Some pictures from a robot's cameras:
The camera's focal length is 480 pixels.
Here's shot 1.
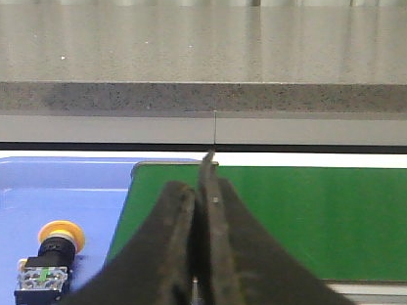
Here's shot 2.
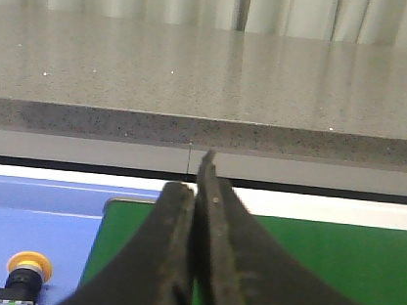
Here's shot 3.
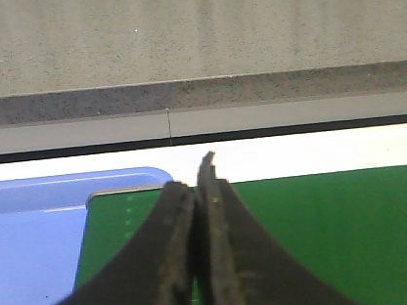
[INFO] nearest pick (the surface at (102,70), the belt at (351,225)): the belt at (351,225)
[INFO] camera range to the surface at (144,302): 7 centimetres
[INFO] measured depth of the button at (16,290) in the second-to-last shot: 40 centimetres
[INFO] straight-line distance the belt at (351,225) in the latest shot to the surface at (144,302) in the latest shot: 35 centimetres
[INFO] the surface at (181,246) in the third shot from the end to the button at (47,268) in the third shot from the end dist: 31 centimetres
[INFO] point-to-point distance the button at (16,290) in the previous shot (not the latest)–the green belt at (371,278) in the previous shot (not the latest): 28 centimetres
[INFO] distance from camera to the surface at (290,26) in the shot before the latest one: 119 centimetres
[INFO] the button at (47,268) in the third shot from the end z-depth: 38 centimetres
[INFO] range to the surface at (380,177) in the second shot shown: 65 centimetres
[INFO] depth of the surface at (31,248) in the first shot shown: 45 centimetres
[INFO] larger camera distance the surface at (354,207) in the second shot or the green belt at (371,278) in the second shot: the surface at (354,207) in the second shot
